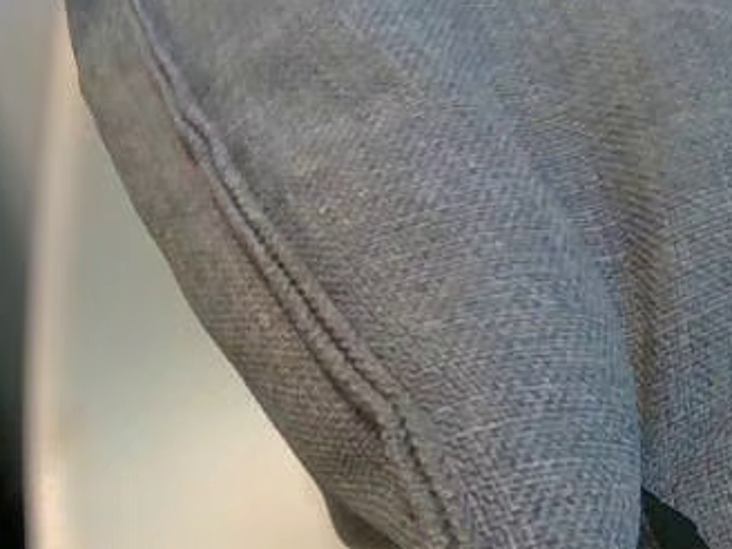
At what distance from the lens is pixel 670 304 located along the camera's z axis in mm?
113

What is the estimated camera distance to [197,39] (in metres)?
0.137

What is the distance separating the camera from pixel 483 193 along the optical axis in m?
0.102

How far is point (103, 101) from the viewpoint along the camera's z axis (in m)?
0.149

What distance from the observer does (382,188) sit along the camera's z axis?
10.3 centimetres

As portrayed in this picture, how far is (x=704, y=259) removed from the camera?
0.375 ft

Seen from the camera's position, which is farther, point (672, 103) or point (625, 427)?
point (672, 103)

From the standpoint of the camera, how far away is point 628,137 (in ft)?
0.412

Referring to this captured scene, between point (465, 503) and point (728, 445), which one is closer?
point (465, 503)

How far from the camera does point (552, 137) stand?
0.411 feet

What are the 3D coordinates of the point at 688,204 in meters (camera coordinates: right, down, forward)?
(0.043, -0.009, 0.119)

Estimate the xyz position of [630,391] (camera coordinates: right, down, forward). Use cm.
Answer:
(2.7, 1.2, 9.1)

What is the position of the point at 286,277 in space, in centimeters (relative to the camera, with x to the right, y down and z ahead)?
(-0.8, 0.0, 10.1)

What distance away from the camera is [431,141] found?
0.108m

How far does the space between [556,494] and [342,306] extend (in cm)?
3.1

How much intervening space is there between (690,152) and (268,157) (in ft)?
0.186

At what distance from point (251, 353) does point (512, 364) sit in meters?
0.033

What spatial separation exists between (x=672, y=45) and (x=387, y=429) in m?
0.082

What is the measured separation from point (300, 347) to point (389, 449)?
2.0 centimetres
